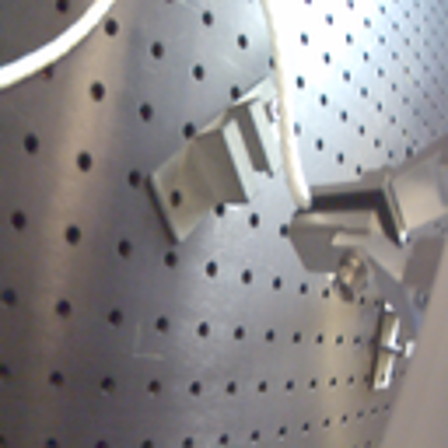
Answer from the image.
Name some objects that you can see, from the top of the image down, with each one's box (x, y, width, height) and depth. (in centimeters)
1. gray metal bracket: [150, 80, 130, 162]; 17.0 cm
2. gray metal bracket: [371, 301, 42, 91]; 28.8 cm

